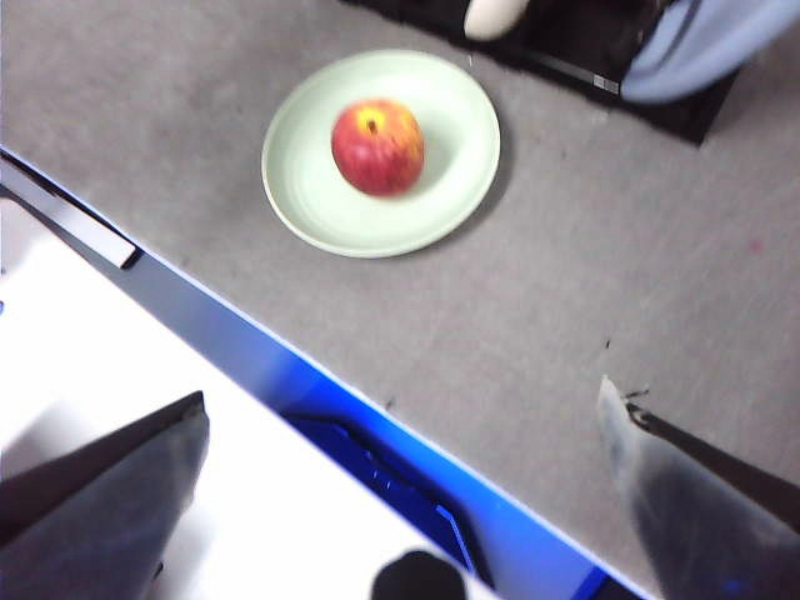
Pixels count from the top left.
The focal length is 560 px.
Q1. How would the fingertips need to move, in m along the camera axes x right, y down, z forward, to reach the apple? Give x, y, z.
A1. (-0.024, -0.143, 0.280)

